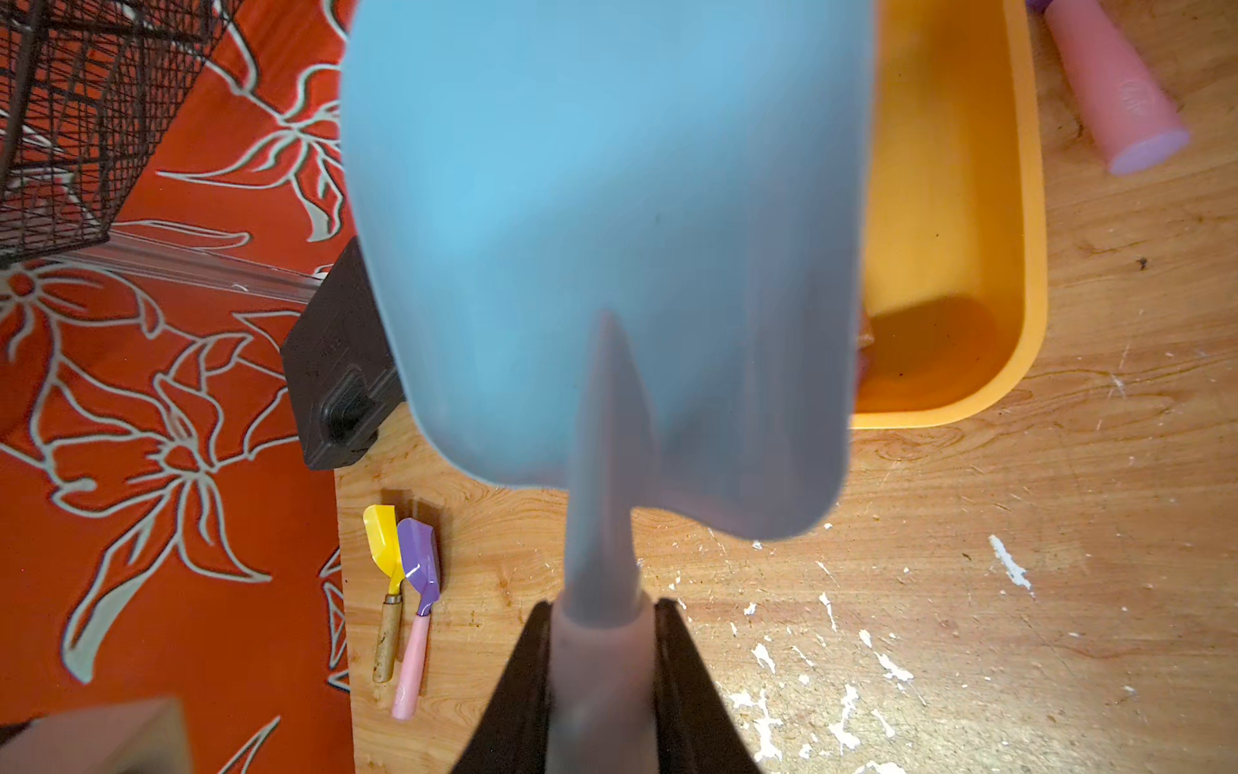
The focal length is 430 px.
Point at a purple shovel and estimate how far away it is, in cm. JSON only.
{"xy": [419, 549], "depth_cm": 49.2}
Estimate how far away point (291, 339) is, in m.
0.598
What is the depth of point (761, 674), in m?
0.312
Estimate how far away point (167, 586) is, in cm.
50.9
